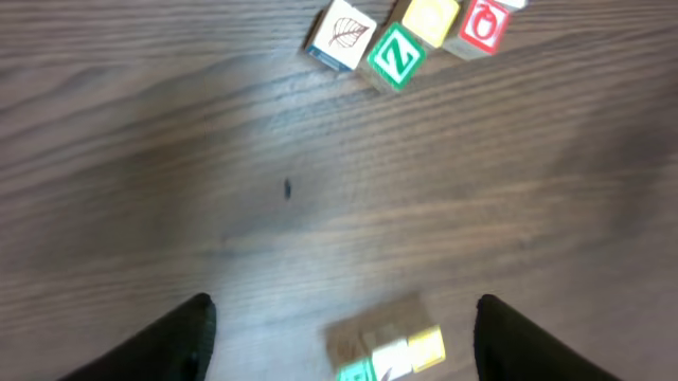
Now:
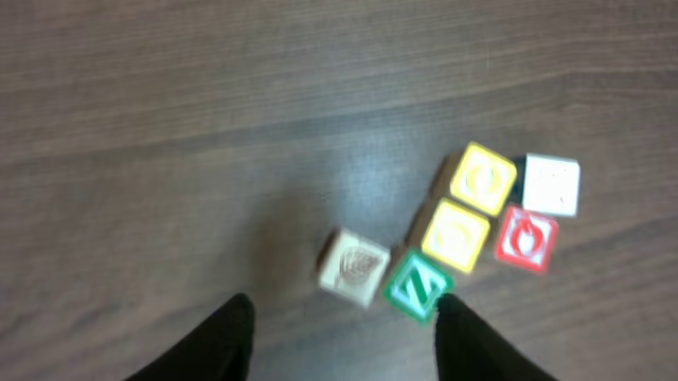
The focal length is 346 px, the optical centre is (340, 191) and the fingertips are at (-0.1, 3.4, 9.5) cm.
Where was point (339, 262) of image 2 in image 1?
[332, 25]
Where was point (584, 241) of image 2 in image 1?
[520, 46]
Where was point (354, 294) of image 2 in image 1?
[343, 56]
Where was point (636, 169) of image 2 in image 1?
out of view
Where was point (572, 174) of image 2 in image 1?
out of view
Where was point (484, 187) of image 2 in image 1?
out of view
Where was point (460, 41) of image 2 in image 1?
out of view
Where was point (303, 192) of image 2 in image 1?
out of view
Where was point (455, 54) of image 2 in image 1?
out of view
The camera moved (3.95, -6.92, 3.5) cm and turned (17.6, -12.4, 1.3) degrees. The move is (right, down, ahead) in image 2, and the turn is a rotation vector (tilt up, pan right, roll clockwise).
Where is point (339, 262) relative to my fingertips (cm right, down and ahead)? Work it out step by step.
Same point in image 1: (332, 25)
Lens distortion: small
Corrected for the turn = (332, 25) rotated by (-17.6, 12.4, -1.3) degrees = (403, 140)
Disparity in y = 140 - 262 = -122 px
Pixels from centre = 140 - 191 = -51 px
Depth = (focal length * move down - pixels from centre * move ahead) / disparity = (346 * (-6.92) - (-51) * 3.5) / (-122) = (-2394.32 - (-178.5)) / (-122) = -2215.82 / (-122) = 18.2 cm
Right of the camera = (x - centre x) * depth / focal length = (339 - 340) * 18.2 / 346 = -0.1 cm
Down from the camera = (y - centre y) * depth / focal length = (262 - 191) * 18.2 / 346 = 3.7 cm
From the fingertips = (right, down, depth) - fingertips = (-0.1, 3.7, 18.2) - (-0.1, 3.4, 9.5) = (0.0, 0.3, 8.7) cm
If I closed now, would that point be between the fingertips? no
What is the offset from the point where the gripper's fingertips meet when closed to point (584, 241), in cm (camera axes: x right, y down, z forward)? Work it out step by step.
Same point in image 1: (520, 46)
Lens distortion: small
Corrected for the turn = (520, 46) rotated by (-17.6, 12.4, -1.3) degrees = (605, 143)
Disparity in y = 143 - 241 = -98 px
Pixels from centre = 143 - 191 = -48 px
Depth = (focal length * move down - pixels from centre * move ahead) / disparity = (346 * (-6.92) - (-48) * 3.5) / (-98) = (-2394.32 - (-168)) / (-98) = -2226.32 / (-98) = 22.7 cm
Right of the camera ≈ 16.2 cm
Down from the camera ≈ 3.4 cm
From the fingertips = (right, down, depth) - fingertips = (16.2, 3.4, 22.7) - (-0.1, 3.4, 9.5) = (16.3, 0.0, 13.2) cm
If I closed now, would that point be between the fingertips? no
